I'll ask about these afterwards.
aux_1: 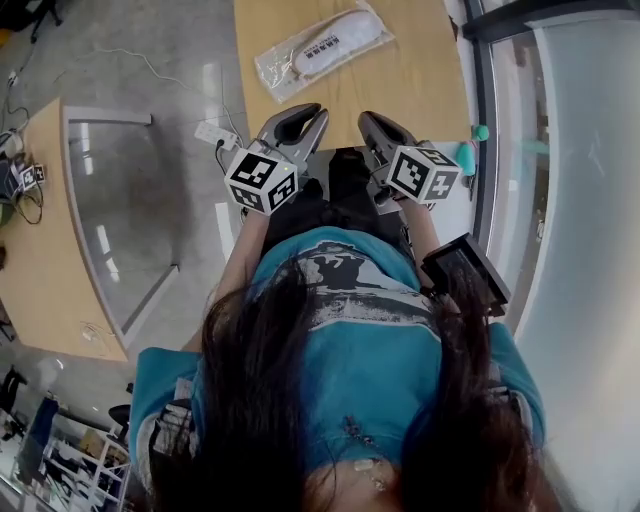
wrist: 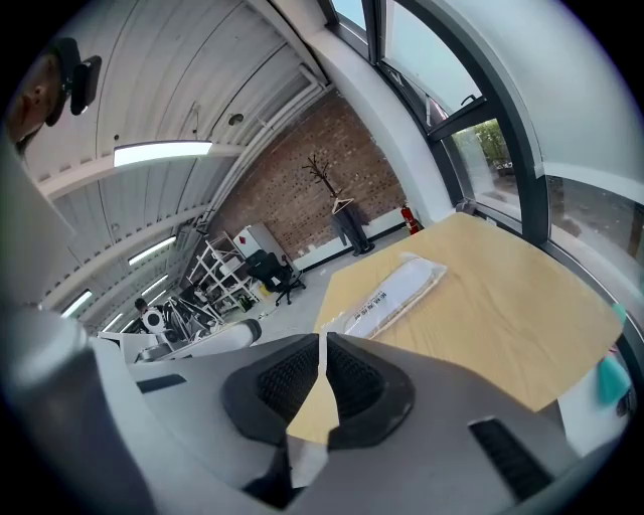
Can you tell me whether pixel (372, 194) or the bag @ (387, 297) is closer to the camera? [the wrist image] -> the bag @ (387, 297)
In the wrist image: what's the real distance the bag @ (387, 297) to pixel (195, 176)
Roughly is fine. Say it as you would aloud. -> three hundred fifty-eight centimetres
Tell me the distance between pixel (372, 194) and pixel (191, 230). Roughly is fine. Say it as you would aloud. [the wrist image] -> four hundred sixty centimetres
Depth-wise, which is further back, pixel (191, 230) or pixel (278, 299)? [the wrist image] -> pixel (191, 230)
